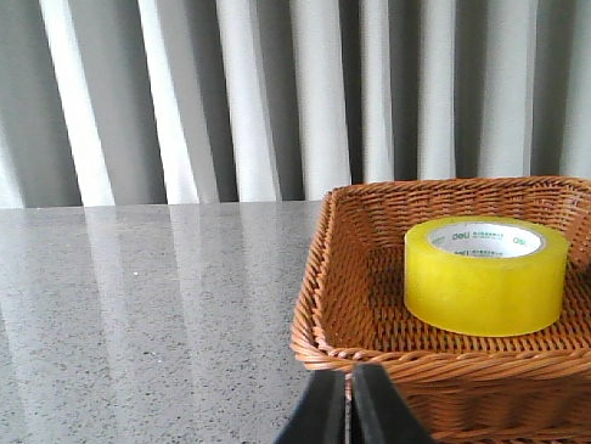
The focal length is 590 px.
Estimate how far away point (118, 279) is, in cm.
54.5
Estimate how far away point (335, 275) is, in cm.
39.2
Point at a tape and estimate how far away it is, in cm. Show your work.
Location: (487, 275)
Edge pixels: (404, 276), (564, 276)
Span in the image = 564 - 404 = 160 px
Physical span ≈ 10.8 cm
Depth = focal length · physical span / span in the image = 590 · 10.8 / 160 = 39.8 cm
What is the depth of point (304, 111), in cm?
74.7
